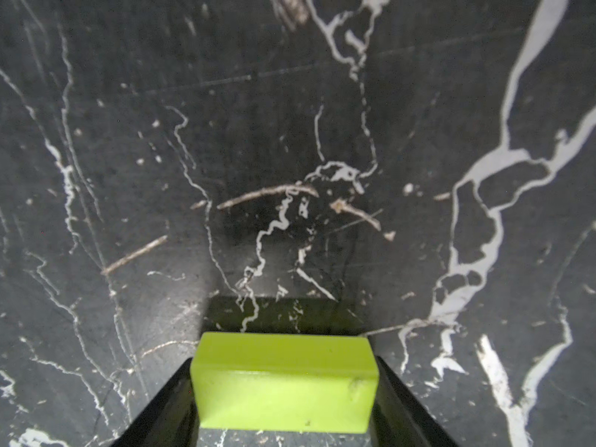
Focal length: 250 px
Guess how far the spot at pixel (62, 295) is from the lens.
0.086 m.

Would you say the lime green block near (286, 371) lies more than 0.1 m from where the camera is?
No.

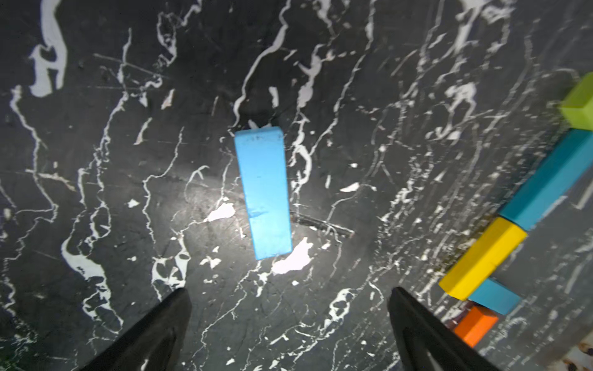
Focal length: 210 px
Guess how far the light-blue bar near (263, 192) is from the lens.
0.136 m.

Would you say the spot at pixel (488, 91) lies more than 0.32 m from where the camera is?
No.

